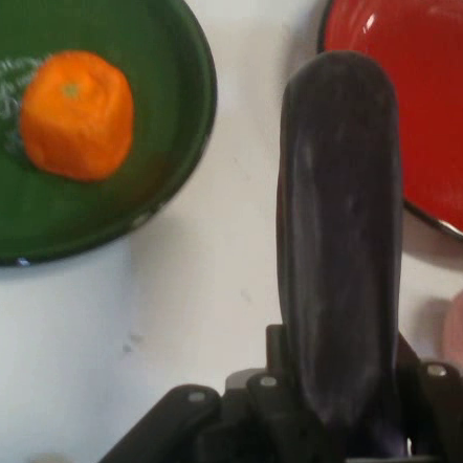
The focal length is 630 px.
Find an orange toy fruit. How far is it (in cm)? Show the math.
Pixel: (75, 119)
Edge pixels: (74, 178), (79, 51)
Apparent size = √((79 - 74)² + (178 - 51)²) = 127 px
Actual size ≈ 6.7 cm
Depth = focal length × actual size / apparent size = 630 × 6.7 / 127 = 33.2 cm
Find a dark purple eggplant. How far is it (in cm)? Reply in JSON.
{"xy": [338, 183], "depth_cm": 14.8}
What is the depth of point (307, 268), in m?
0.15
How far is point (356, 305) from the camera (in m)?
0.14
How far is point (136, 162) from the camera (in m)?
0.37
